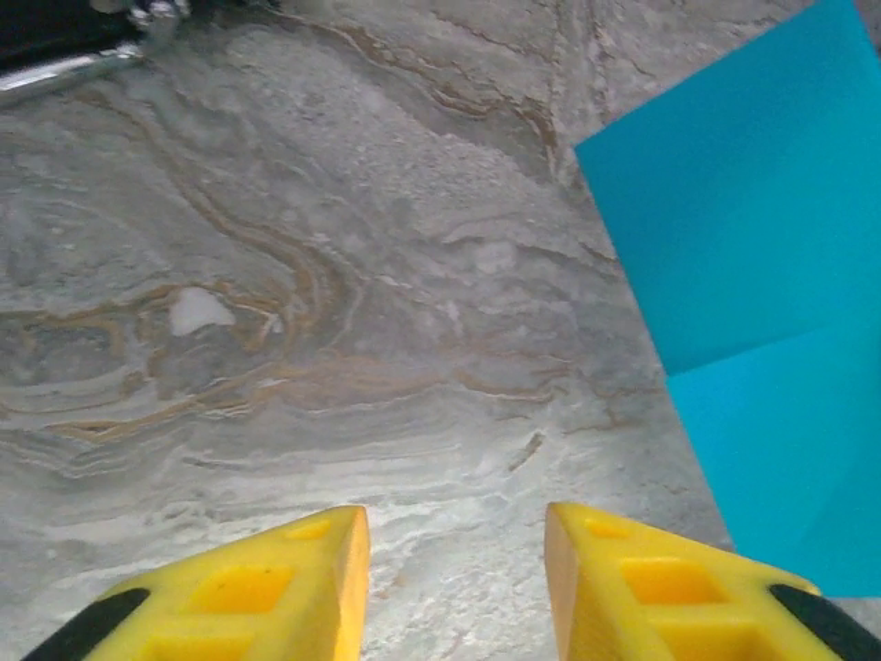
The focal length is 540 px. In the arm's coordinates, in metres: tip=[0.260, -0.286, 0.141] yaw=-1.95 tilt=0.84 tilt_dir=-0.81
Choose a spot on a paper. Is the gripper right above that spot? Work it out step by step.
Paper: at (735, 186)
Spot straight below the gripper: (314, 512)
Error right in the picture ~ 0.117 m
Error up in the picture ~ 0.109 m
Picture right, in the arm's axes = (cos(yaw), sin(yaw)) = (cos(-1.95), sin(-1.95)) = (-0.370, -0.929)
Picture up, in the arm's axes = (-sin(yaw), cos(yaw)) = (0.929, -0.370)
Move = error right * picture right + error up * picture up = 0.117 * (-0.370, -0.929) + 0.109 * (0.929, -0.370) = (0.058, -0.149) m
Goal = tip + move = (0.260, -0.286) + (0.058, -0.149) = (0.318, -0.435) m
Length of the move = sqrt(0.058**2 + (-0.149)**2) = 0.160 m
Lined up (within 0.02 m)? 0.160 >= 0.02, so no
